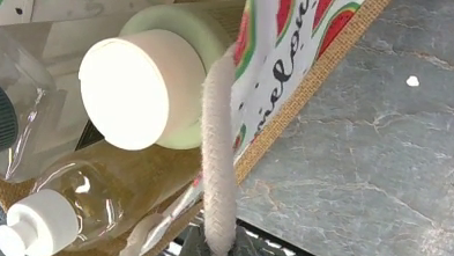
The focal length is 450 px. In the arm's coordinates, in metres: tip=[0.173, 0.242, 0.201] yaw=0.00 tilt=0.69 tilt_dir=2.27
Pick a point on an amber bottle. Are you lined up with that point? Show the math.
Amber bottle: at (105, 190)
Spot straight below the gripper: (353, 123)
Gap right in the image ≈ -0.086 m
Gap up in the image ≈ -0.011 m
Image right, in the arm's axes = (cos(yaw), sin(yaw)) = (cos(0.00), sin(0.00)) = (1.000, 0.000)
Image up, in the arm's axes = (-sin(yaw), cos(yaw)) = (0.000, 1.000)
Move = gap right · image right + gap up · image up = -0.086 · (1.000, 0.000) + (-0.011) · (0.000, 1.000) = (-0.086, -0.011) m
New position = tip + move = (0.173, 0.242) + (-0.086, -0.011) = (0.087, 0.231) m
Distance to move = √((-0.086)² + (-0.011)²) = 0.087 m
Lined up (within 0.02 m)? 0.087 ≥ 0.02, so no
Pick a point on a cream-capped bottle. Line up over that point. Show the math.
Cream-capped bottle: at (141, 86)
Spot straight below the gripper: (353, 123)
Gap right in the image ≈ -0.053 m
Gap up in the image ≈ 0.043 m
Image right, in the arm's axes = (cos(yaw), sin(yaw)) = (cos(0.00), sin(0.00)) = (1.000, 0.000)
Image up, in the arm's axes = (-sin(yaw), cos(yaw)) = (0.000, 1.000)
Move = gap right · image right + gap up · image up = -0.053 · (1.000, 0.000) + 0.043 · (0.000, 1.000) = (-0.053, 0.043) m
New position = tip + move = (0.173, 0.242) + (-0.053, 0.043) = (0.120, 0.285) m
Distance to move = √((-0.053)² + 0.043²) = 0.068 m
Already lined up (within 0.02 m)? 0.068 ≥ 0.02, so no
